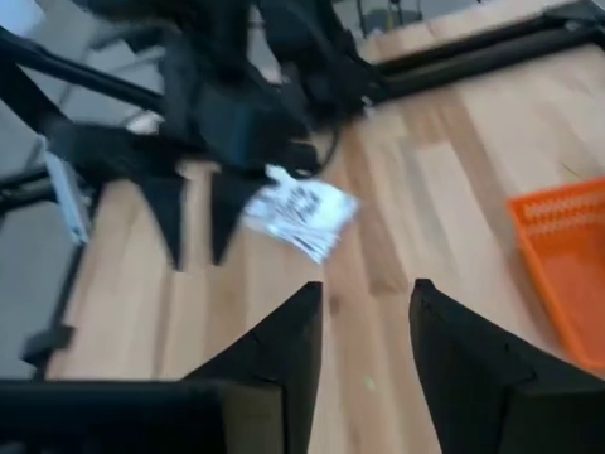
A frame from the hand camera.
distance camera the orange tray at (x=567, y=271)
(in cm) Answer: 35.2 cm
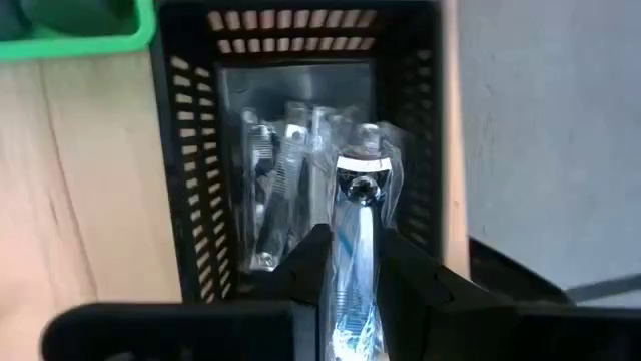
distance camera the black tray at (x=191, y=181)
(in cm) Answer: 13.5 cm
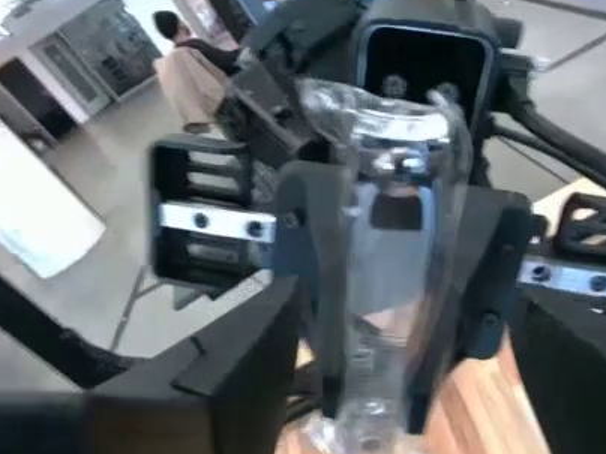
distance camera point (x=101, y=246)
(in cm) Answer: 436.0 cm
